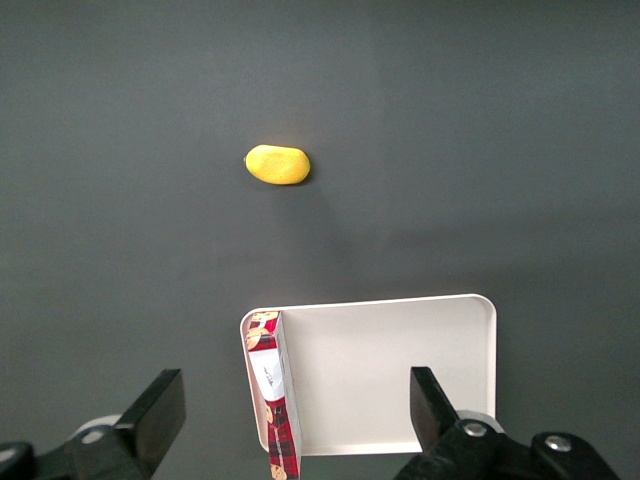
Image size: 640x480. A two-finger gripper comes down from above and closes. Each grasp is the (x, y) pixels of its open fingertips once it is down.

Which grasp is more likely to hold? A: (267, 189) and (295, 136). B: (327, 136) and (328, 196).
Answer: A

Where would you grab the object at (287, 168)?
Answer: [[278, 189], [280, 138]]

